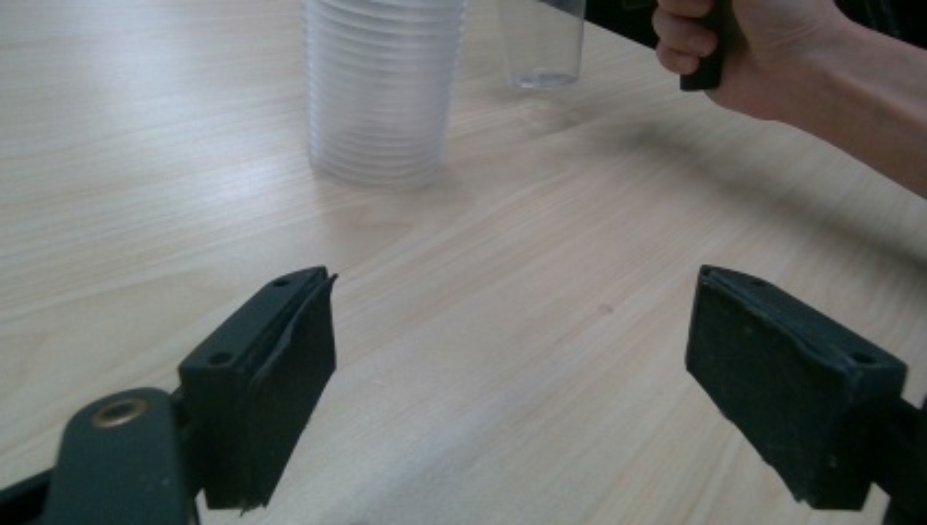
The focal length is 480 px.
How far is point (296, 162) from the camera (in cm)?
24.1
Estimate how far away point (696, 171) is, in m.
0.31
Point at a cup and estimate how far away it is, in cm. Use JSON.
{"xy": [381, 42], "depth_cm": 18.9}
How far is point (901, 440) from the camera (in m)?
0.06
